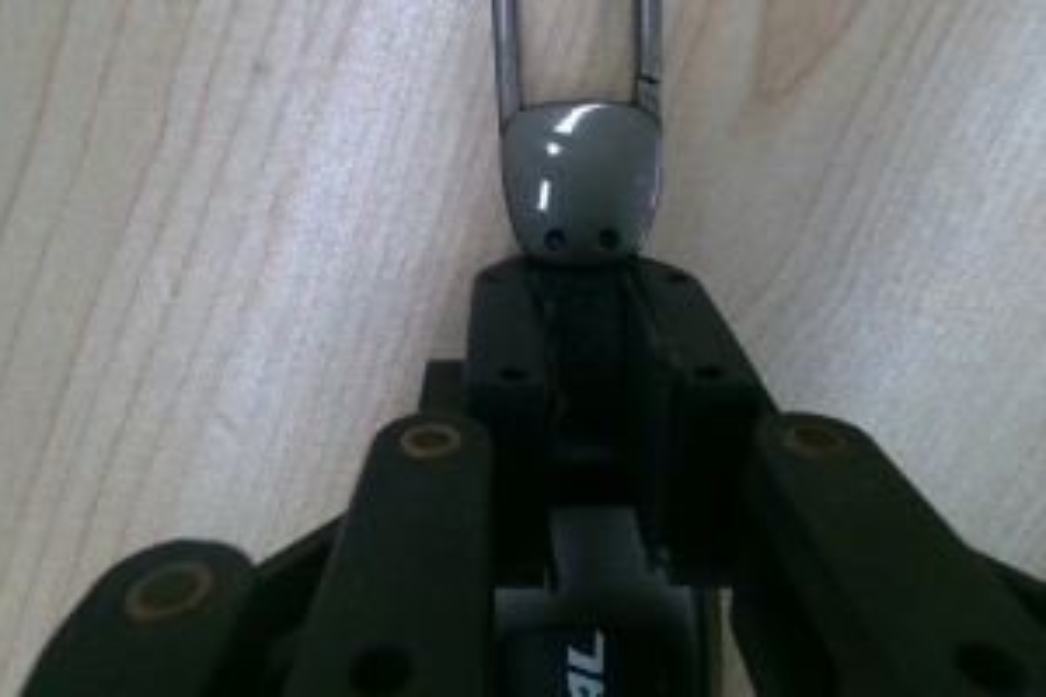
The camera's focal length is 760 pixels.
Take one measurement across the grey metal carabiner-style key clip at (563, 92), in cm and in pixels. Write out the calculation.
Real size ≈ 2.0 cm
Edge pixels: (500, 92), (657, 92)
Apparent size = 657 - 500 = 157 px
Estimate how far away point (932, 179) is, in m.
0.10
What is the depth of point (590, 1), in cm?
9.9
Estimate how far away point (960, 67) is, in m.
0.10
